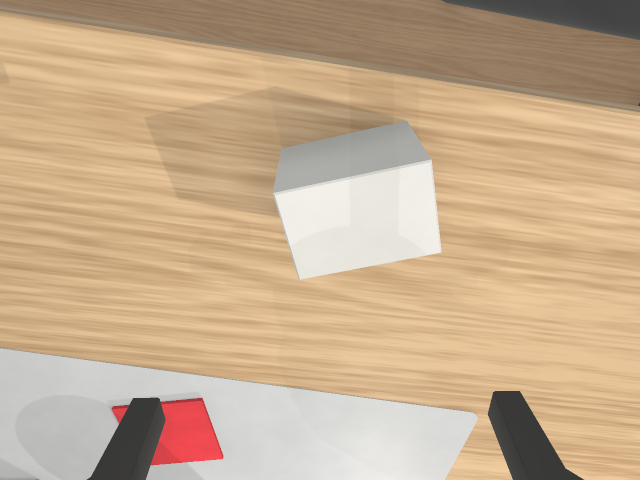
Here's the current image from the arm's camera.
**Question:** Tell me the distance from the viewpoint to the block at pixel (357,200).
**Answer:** Approximately 22.4 centimeters

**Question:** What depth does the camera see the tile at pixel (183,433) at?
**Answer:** Approximately 40.6 centimeters

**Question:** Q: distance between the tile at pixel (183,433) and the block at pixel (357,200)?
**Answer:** Approximately 29.8 centimeters

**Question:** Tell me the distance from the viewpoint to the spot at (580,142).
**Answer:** Approximately 28.2 centimeters

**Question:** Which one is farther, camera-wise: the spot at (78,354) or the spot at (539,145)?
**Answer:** The spot at (78,354)

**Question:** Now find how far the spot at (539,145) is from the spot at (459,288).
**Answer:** Approximately 11.2 centimeters

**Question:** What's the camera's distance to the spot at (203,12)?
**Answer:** Approximately 97.5 centimeters

